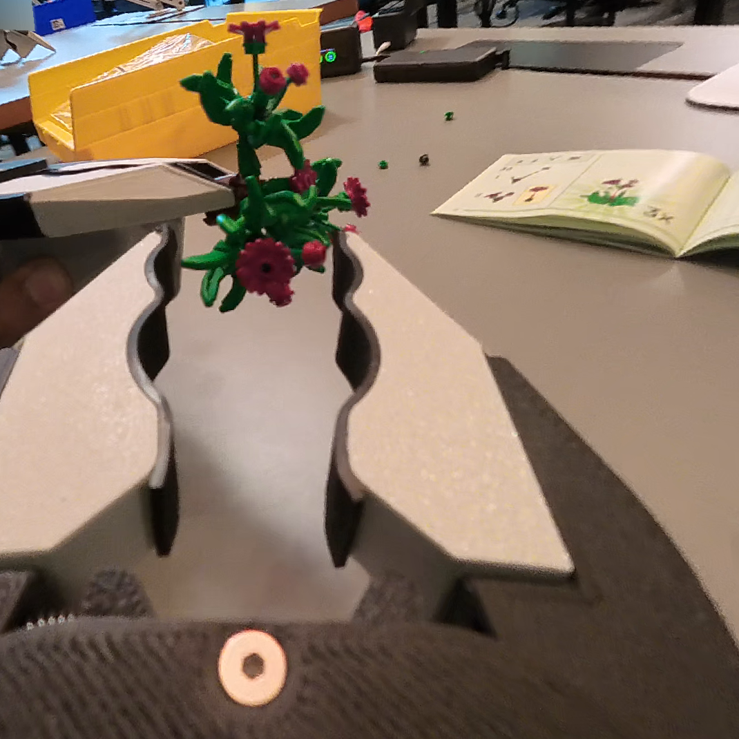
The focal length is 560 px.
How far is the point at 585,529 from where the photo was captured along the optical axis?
0.076m

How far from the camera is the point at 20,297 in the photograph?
17.3 cm

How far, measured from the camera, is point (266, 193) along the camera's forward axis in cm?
16.2

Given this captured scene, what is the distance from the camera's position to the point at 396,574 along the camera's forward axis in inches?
3.02

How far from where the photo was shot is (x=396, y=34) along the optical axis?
75.0 cm

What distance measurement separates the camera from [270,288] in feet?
0.465

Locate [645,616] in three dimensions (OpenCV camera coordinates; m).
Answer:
(0.027, 0.024, 0.069)

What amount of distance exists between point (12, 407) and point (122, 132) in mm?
484

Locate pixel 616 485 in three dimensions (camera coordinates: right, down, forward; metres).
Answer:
(0.029, 0.013, 0.082)

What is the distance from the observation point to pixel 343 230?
0.427 ft

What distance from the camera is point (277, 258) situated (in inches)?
5.43

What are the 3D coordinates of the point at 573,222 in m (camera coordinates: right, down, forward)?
(0.107, -0.086, 0.329)

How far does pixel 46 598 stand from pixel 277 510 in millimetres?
156

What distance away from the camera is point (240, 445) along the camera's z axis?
23.9 centimetres
